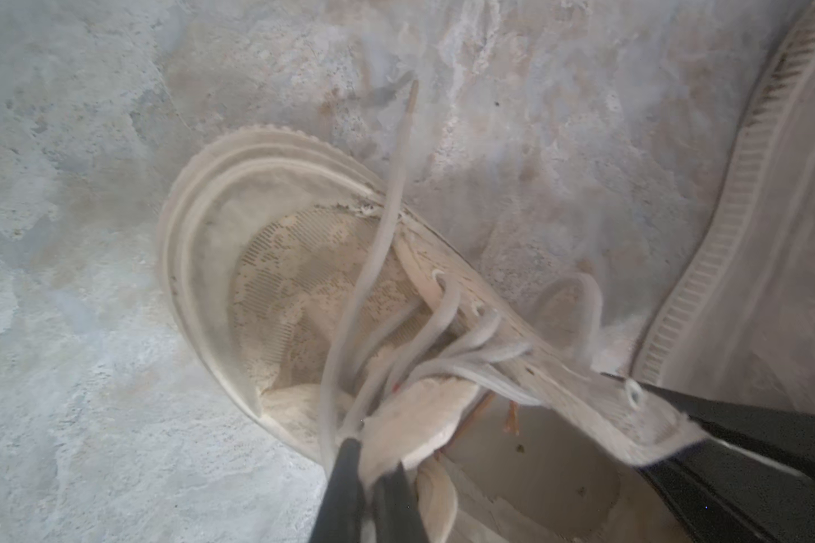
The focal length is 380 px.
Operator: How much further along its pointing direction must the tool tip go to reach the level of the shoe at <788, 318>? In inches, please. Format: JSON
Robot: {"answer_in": 2.4}
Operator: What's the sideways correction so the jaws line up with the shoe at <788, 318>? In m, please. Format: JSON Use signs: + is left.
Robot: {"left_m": -0.175}
